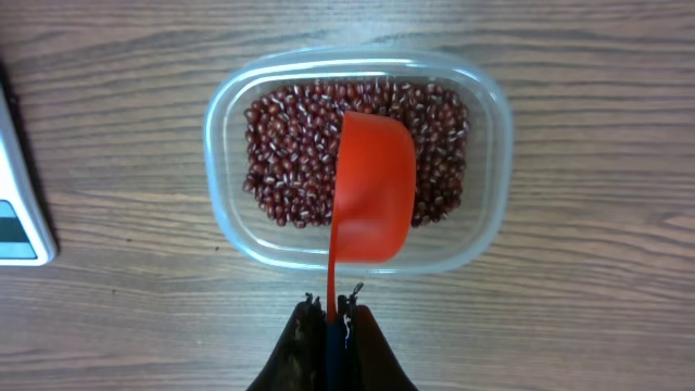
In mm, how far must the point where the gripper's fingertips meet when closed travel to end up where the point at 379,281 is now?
194

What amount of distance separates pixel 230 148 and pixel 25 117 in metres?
0.20

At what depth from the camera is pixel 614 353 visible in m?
0.28

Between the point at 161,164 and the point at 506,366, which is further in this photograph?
the point at 506,366

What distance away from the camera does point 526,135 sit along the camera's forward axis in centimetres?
24.0

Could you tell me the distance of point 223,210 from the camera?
196 mm

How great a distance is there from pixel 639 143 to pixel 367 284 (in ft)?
0.70

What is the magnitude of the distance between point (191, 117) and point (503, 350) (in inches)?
12.21

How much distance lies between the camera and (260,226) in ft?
0.88

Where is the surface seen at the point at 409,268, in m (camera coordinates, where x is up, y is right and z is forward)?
(-0.042, 0.037, 0.200)

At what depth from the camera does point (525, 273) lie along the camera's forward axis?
27.0cm

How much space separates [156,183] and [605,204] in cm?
33.5

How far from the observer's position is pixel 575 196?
0.25 metres

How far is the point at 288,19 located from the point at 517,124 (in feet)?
0.55

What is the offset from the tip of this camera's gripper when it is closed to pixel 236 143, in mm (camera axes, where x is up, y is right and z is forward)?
(63, -62, 107)

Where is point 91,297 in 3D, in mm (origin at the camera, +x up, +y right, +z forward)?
(-93, -228, 314)

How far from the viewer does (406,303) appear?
0.29m

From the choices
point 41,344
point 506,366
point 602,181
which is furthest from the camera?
point 41,344

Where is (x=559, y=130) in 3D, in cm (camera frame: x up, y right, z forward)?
(4.3, 14.6, 23.7)

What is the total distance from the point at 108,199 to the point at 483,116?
0.938 feet

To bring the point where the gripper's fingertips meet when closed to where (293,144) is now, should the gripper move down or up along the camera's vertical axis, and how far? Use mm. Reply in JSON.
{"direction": "up", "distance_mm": 65}

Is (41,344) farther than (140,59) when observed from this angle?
Yes

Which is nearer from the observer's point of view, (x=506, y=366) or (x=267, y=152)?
(x=267, y=152)

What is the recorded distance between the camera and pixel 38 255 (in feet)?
0.94

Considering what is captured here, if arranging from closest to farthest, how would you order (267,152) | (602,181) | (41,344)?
(267,152) < (602,181) < (41,344)

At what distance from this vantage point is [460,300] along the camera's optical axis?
0.926 feet

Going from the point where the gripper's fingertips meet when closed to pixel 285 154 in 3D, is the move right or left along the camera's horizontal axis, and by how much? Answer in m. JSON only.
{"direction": "left", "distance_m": 0.036}
